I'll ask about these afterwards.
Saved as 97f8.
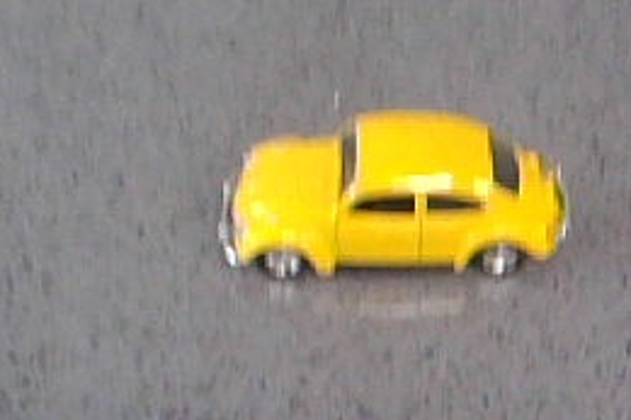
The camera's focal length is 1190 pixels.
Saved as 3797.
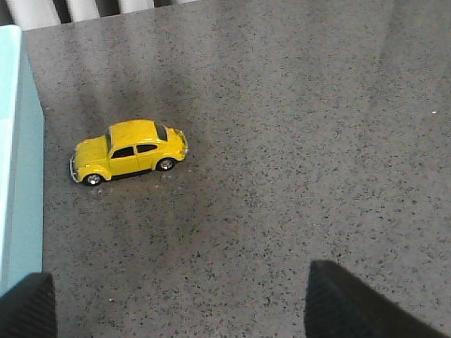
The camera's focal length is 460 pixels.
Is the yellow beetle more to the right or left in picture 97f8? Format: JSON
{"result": "right"}
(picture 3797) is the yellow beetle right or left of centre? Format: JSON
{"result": "left"}
